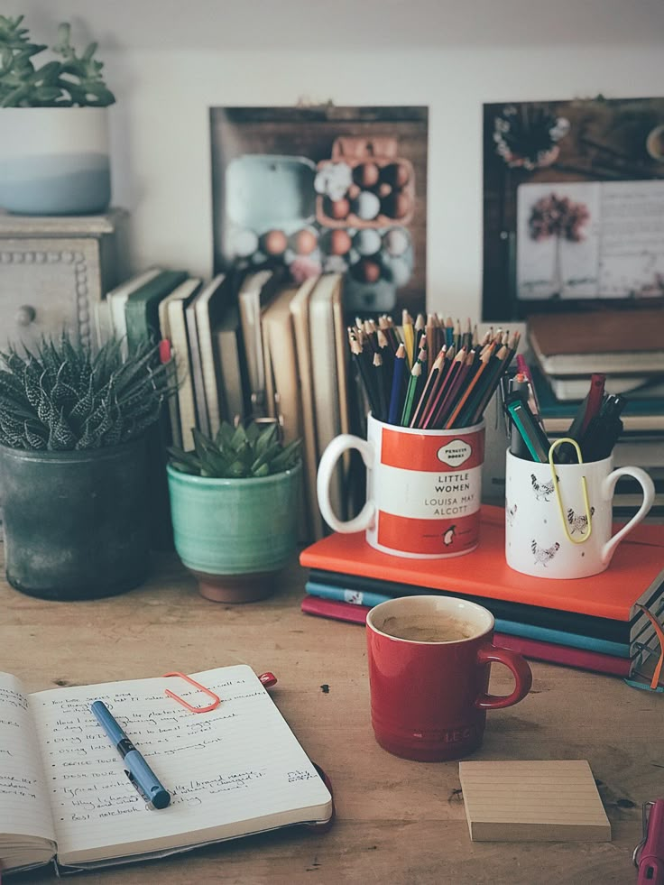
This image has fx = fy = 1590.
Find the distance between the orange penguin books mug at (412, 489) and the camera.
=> about 110.4 cm
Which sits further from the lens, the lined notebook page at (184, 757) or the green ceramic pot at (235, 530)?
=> the green ceramic pot
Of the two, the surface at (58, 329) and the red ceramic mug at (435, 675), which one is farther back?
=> the surface at (58, 329)
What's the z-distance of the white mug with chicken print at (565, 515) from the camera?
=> about 105.3 cm
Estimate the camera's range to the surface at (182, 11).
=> about 126.7 cm
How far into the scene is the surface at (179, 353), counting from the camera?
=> about 119.8 cm
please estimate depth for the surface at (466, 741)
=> about 93.1 cm
